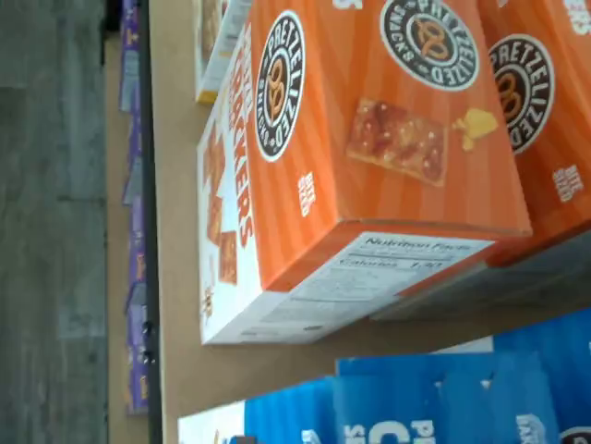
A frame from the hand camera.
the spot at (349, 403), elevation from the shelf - 21 cm
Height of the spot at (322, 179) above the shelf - 20 cm
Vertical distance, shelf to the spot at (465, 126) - 21 cm
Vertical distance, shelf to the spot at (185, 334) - 0 cm
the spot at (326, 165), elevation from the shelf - 21 cm
